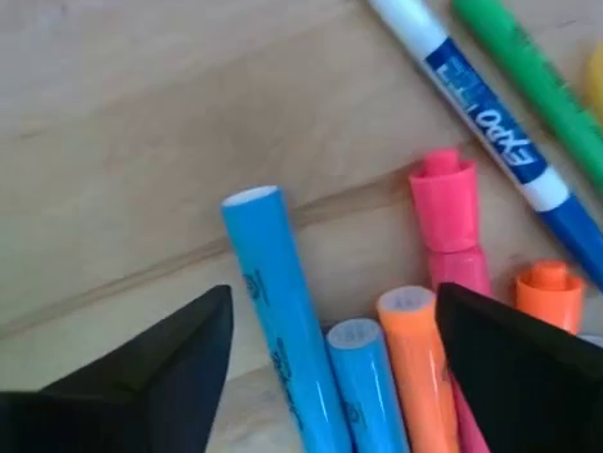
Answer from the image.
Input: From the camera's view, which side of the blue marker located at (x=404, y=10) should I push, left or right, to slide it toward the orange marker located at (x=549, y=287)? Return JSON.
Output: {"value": "left"}
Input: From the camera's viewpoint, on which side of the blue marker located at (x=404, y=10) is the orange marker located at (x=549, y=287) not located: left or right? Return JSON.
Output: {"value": "left"}
